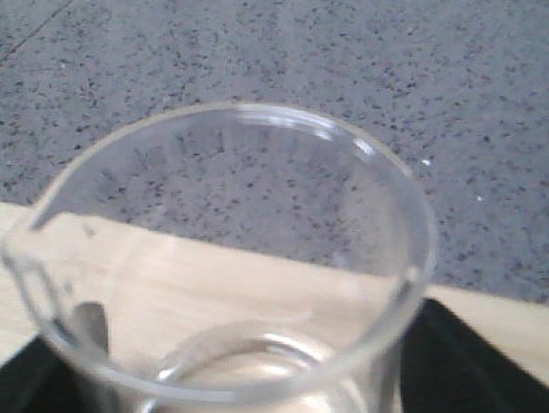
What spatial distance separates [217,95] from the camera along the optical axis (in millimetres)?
244

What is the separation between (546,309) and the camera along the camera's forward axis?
0.467 feet

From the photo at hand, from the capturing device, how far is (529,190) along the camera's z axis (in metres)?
0.20

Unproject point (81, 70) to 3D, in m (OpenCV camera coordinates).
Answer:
(-0.077, -0.054, 0.260)

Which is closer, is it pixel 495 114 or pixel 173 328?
pixel 173 328

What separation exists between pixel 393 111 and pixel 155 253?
0.11 m

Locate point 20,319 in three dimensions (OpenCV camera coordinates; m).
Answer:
(-0.055, 0.024, 0.144)

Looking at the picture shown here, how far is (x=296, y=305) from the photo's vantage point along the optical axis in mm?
145

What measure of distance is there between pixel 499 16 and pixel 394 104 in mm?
85

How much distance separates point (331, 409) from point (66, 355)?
0.165ft

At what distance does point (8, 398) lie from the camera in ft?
0.27

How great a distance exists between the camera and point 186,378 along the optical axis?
0.13m

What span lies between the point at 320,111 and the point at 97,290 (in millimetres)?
132

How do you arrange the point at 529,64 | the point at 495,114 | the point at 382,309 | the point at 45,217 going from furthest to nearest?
the point at 529,64 → the point at 495,114 → the point at 382,309 → the point at 45,217

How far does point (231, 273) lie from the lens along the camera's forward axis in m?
0.15

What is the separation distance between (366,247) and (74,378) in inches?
2.64

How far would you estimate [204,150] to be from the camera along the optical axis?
11.2 centimetres

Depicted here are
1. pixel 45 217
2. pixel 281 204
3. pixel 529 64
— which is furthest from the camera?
pixel 529 64

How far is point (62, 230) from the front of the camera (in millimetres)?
102

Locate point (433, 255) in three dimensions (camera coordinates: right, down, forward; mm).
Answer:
(41, 13, 172)

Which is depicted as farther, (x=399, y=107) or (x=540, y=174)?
(x=399, y=107)

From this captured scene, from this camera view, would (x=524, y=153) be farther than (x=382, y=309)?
Yes

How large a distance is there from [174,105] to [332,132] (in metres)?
0.14
